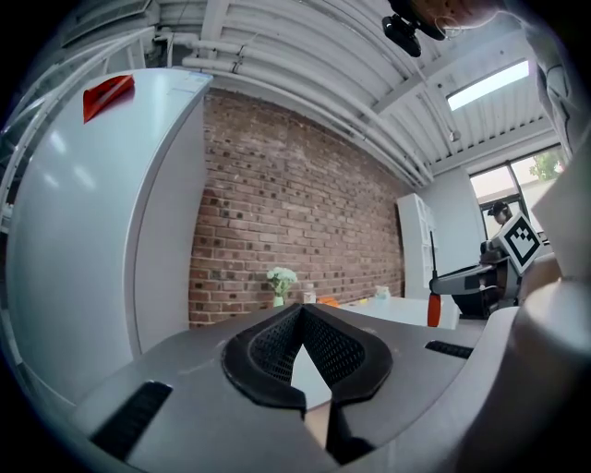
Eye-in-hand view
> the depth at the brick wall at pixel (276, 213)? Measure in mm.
892 mm
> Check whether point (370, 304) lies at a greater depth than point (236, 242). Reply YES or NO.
YES
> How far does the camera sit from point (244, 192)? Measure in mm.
816 mm
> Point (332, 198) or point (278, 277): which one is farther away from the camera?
point (332, 198)
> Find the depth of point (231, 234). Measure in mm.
746 mm
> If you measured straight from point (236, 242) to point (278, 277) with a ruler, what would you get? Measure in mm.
307 mm
